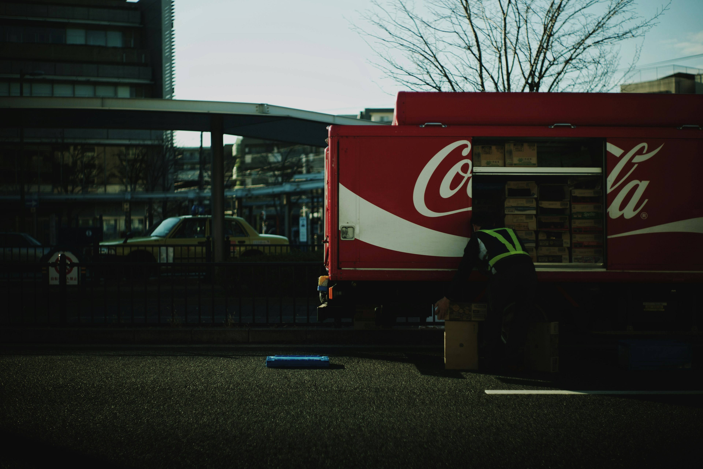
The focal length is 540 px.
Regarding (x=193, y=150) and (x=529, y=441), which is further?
(x=193, y=150)

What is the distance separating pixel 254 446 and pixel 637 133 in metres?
5.49

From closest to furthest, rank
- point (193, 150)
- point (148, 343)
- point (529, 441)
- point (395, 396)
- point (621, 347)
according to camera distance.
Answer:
1. point (529, 441)
2. point (395, 396)
3. point (621, 347)
4. point (148, 343)
5. point (193, 150)

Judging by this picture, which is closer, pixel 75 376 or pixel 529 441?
pixel 529 441

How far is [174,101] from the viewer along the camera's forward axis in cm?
1254

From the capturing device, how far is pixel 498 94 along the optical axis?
21.0 ft

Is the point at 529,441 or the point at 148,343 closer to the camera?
the point at 529,441

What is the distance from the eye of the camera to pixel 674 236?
21.0ft

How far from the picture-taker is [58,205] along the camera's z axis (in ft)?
129

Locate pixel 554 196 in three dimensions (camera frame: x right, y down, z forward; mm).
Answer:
(2650, -495, 7102)

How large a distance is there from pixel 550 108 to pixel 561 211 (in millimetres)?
1342

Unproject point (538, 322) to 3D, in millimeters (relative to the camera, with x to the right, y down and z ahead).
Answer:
(2042, 968, 5938)

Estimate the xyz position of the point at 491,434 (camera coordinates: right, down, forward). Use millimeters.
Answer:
(1023, 1464, 3973)

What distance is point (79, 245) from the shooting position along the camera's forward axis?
1361cm

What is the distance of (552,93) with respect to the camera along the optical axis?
6.29 m

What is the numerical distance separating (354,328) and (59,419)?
160 inches

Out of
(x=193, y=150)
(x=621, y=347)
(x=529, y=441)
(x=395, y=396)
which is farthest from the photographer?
(x=193, y=150)

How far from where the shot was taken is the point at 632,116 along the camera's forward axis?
6453 mm

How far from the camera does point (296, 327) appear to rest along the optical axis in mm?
7883

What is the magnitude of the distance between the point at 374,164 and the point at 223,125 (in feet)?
31.3

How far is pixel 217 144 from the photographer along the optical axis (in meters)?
14.9

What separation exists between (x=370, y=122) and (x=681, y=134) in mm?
6466

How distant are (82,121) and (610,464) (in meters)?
14.6
